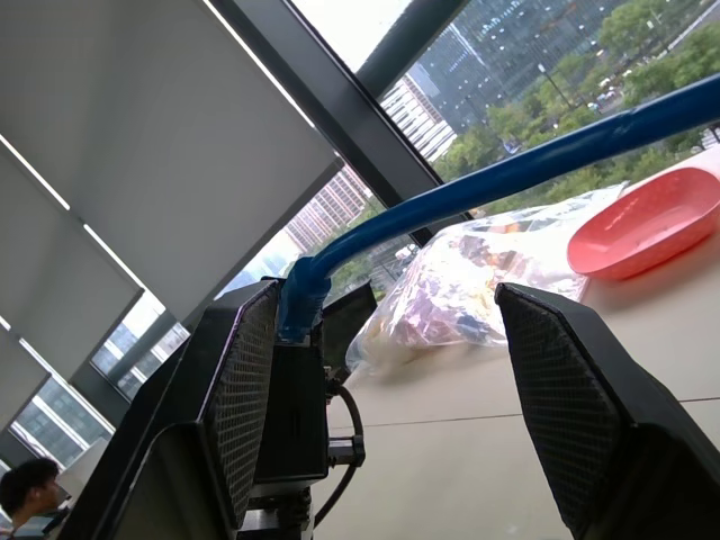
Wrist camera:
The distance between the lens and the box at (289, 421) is 167 mm.
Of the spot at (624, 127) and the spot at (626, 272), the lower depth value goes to the spot at (624, 127).
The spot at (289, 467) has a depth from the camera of 160 mm.
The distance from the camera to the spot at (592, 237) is 506 mm.
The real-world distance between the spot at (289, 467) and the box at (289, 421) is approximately 16 mm.
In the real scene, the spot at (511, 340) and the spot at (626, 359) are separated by 32 mm, point to point.
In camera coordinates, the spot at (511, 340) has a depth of 98 mm.
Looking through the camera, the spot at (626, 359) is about 66 mm away.
